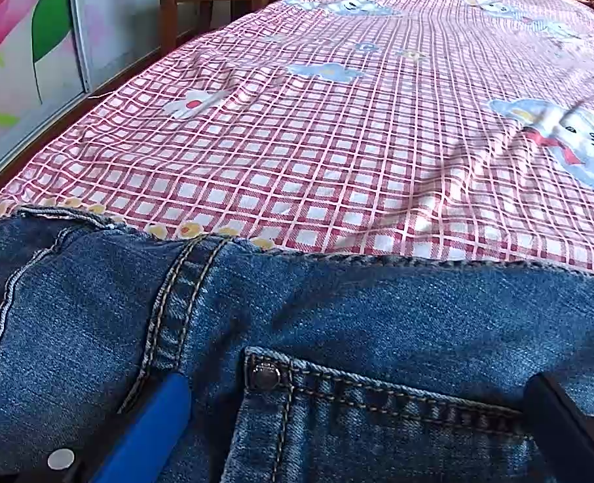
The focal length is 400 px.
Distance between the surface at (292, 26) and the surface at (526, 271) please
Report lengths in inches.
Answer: Estimated: 15.8 inches.
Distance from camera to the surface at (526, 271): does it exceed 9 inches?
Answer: no
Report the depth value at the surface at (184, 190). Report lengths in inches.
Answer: Approximately 7.4 inches.
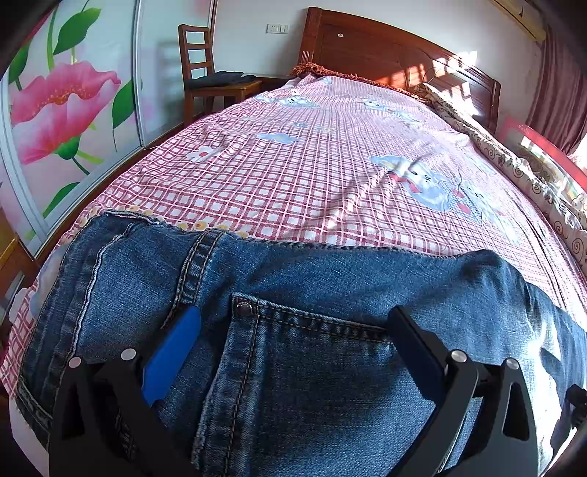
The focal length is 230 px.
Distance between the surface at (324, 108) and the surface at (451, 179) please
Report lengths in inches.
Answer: Estimated: 14.5 inches.
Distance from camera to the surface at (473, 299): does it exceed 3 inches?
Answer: yes
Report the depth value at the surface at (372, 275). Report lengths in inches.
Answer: Approximately 4.8 inches.
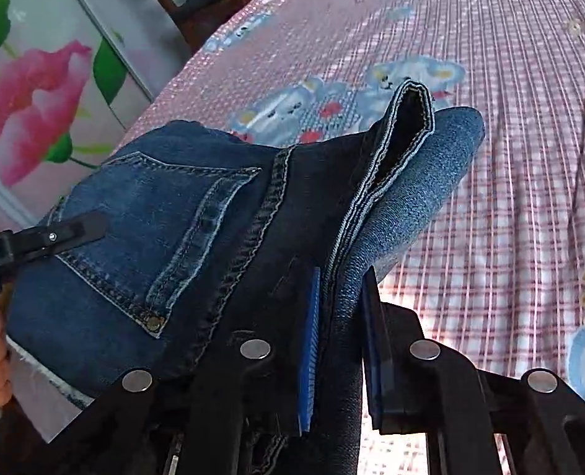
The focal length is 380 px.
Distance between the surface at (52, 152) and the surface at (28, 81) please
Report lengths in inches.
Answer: Estimated: 11.8 inches.
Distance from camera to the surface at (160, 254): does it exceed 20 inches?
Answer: no
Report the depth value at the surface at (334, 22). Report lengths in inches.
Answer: Approximately 22.6 inches.
